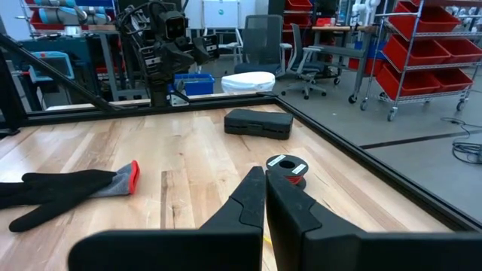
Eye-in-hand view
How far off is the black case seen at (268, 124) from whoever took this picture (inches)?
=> 22 inches, roughly.
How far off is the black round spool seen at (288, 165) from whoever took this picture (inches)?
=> 16 inches, roughly.
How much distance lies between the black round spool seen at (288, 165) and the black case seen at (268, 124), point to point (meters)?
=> Estimated: 0.17 meters.
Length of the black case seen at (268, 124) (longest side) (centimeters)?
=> close to 16 centimeters
